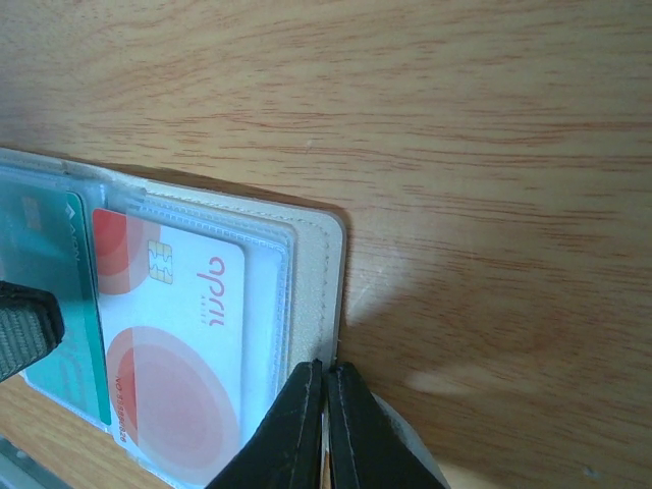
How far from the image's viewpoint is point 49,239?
13.2cm

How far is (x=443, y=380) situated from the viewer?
8.3cm

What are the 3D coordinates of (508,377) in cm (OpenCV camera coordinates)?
(3.6, 2.6, 7.6)

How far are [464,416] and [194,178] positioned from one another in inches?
3.34

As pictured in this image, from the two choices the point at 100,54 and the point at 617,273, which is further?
the point at 100,54

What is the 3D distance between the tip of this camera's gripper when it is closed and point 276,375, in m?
0.01

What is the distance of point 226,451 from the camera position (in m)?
0.12

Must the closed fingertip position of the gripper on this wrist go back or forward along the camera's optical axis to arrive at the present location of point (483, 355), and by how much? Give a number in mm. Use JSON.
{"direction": "back", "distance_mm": 18}

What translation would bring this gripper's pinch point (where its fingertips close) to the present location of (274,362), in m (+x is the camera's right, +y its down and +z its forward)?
(-0.013, -0.004, 0.004)

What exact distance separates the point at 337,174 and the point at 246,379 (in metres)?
0.06

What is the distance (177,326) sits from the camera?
0.367 feet

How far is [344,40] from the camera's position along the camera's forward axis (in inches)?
2.99

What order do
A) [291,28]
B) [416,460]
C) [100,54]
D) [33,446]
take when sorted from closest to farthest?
[416,460]
[291,28]
[100,54]
[33,446]

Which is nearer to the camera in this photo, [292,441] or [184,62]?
[292,441]

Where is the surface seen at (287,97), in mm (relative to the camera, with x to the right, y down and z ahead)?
(-7, -31, 85)

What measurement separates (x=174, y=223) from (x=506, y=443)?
0.09 meters

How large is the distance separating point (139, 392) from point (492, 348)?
0.11 metres

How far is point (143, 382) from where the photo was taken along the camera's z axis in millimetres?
126

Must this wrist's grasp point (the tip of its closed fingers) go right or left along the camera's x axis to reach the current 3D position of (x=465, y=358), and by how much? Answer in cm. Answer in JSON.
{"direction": "right", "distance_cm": 2.8}

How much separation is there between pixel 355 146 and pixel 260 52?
0.098 feet

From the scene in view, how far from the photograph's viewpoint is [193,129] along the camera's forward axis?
100 mm

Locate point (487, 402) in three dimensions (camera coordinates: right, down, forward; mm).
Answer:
(33, 32, 80)

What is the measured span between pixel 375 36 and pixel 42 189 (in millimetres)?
116

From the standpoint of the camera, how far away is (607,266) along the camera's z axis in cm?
6.4

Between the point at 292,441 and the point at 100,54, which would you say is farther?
the point at 100,54

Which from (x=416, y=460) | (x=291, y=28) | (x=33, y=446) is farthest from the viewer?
(x=33, y=446)

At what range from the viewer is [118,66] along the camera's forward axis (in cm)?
10.8
